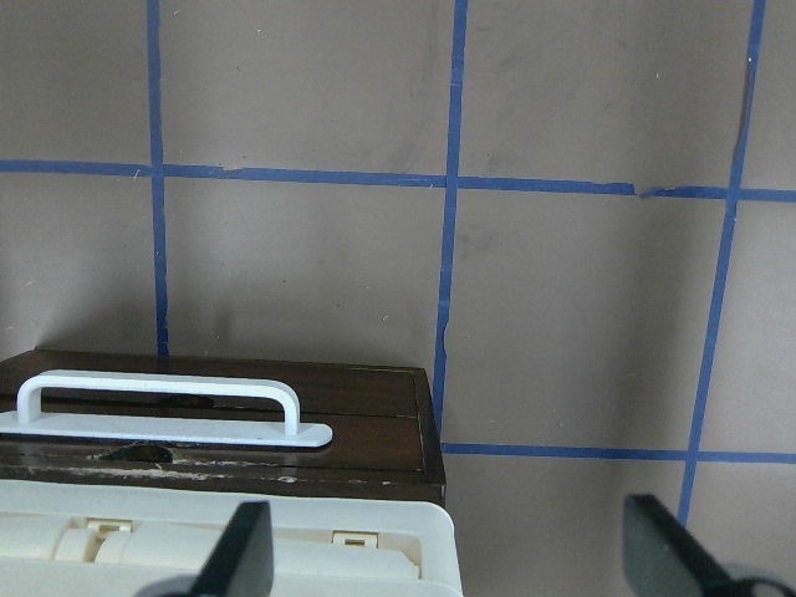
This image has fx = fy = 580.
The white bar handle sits 27.5cm from the gripper's fingertips.
